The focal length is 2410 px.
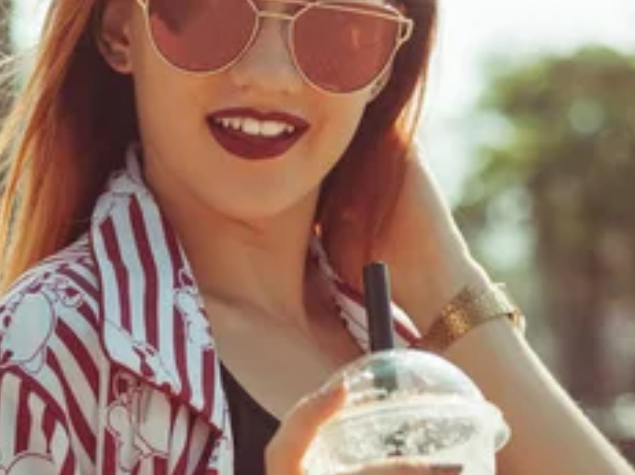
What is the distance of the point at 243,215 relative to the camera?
2.15 metres

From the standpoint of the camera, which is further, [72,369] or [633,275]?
[633,275]

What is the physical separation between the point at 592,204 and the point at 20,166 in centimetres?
4775

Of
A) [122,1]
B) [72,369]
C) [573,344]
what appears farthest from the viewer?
[573,344]

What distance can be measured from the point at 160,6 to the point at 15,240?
29 cm

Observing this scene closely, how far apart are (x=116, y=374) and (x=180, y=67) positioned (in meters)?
0.33

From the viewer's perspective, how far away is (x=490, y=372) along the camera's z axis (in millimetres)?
2294

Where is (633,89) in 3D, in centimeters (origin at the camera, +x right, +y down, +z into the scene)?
(647, -303, 4971)

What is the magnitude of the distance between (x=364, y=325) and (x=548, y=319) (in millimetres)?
57670

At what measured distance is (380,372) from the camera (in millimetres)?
1764

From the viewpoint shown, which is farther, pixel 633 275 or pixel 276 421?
pixel 633 275

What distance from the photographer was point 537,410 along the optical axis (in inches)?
88.3

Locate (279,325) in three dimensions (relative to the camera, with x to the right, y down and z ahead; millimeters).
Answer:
(-36, 81, 2231)

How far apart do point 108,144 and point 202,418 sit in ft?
1.44

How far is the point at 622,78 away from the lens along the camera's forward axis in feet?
163

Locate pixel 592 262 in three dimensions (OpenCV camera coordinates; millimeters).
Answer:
(6048, 547, 53289)

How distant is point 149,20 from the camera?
6.97ft

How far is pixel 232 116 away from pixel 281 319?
224 millimetres

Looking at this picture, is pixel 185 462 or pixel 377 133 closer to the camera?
pixel 185 462

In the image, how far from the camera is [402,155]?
2482 millimetres

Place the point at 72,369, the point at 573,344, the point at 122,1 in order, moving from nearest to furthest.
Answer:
1. the point at 72,369
2. the point at 122,1
3. the point at 573,344

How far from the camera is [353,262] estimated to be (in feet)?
7.99

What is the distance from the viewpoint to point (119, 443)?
6.17 feet
